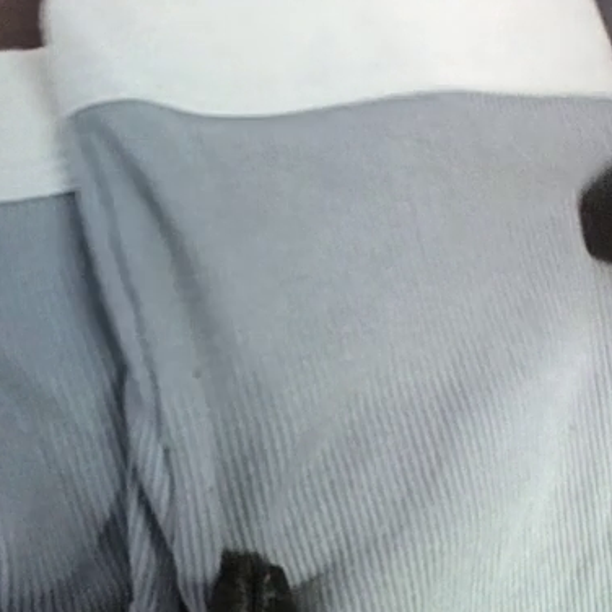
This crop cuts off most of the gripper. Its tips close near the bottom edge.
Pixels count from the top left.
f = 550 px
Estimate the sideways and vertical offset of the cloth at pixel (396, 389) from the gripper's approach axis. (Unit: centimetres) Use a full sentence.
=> The alignment correction needed for the cloth at pixel (396, 389) in the gripper's own frame is 2.7 centimeters to the right and 3.0 centimeters up.
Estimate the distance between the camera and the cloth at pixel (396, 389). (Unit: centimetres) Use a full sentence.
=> In this image, the depth of the cloth at pixel (396, 389) is roughly 10.1 centimeters.
